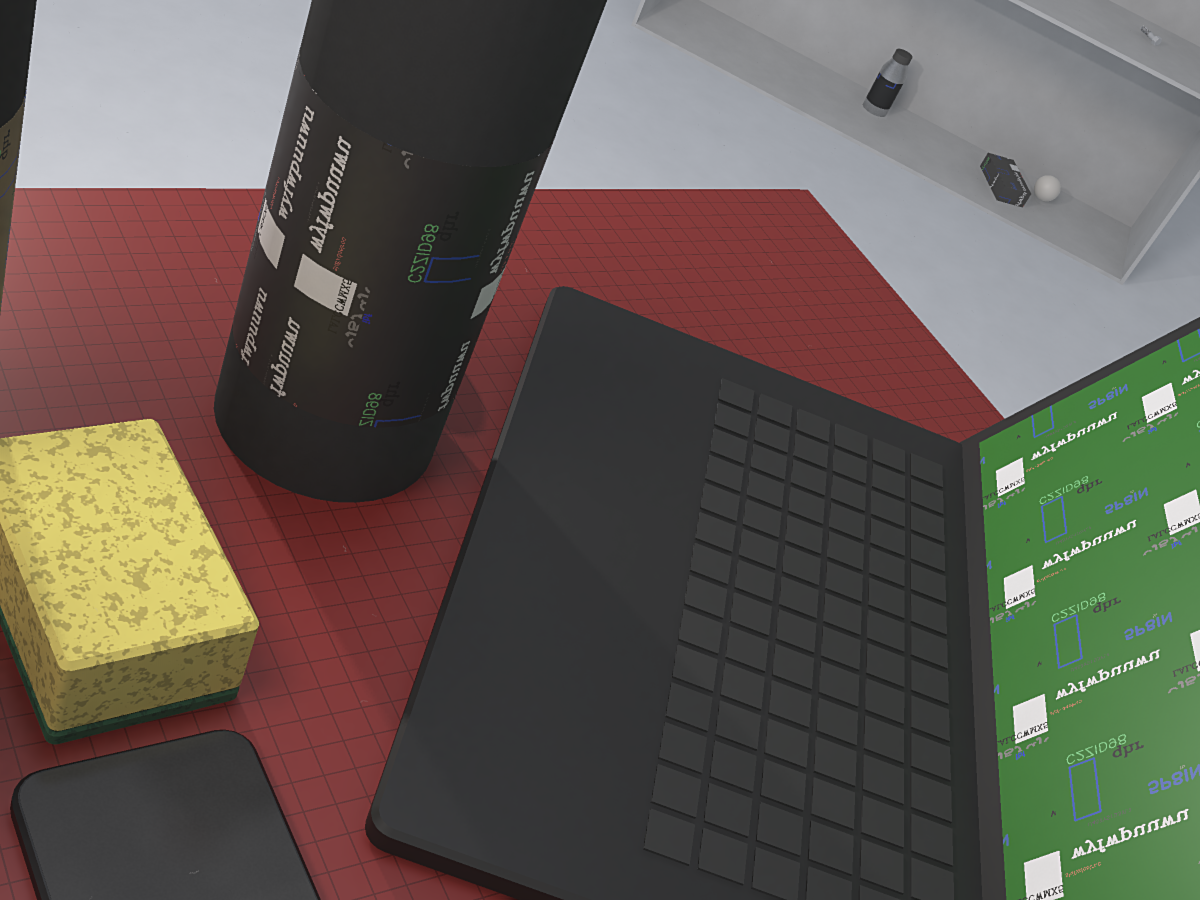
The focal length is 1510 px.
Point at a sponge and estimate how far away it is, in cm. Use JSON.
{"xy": [114, 582], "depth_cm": 45.7}
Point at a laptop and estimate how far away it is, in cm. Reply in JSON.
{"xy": [811, 639], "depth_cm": 58.4}
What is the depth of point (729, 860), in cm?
49.4
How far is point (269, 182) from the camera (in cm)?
51.4
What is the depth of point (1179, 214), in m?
2.694
